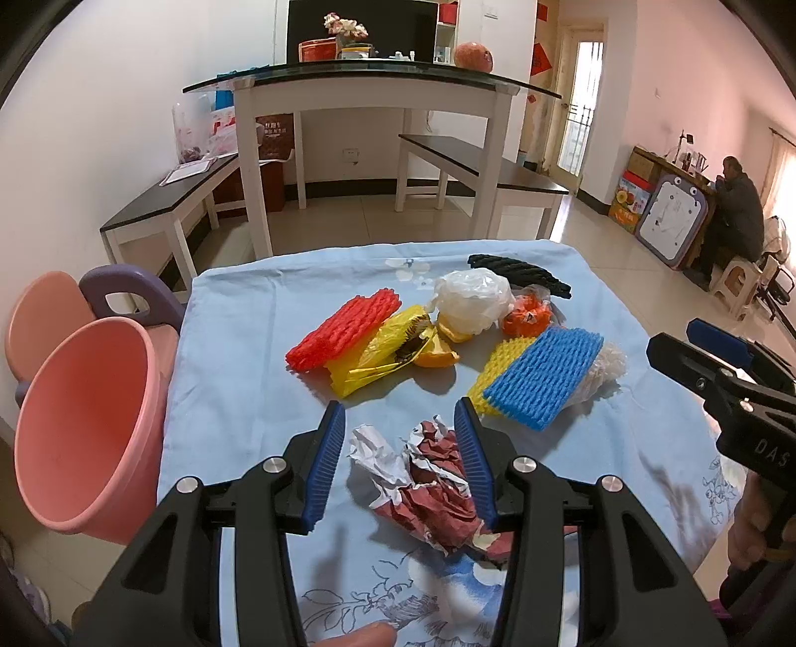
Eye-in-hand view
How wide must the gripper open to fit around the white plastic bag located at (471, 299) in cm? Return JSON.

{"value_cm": 5.9}

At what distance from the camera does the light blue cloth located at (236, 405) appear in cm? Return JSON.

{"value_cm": 20.3}

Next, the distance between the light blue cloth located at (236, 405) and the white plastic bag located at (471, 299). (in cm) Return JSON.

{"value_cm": 20.0}

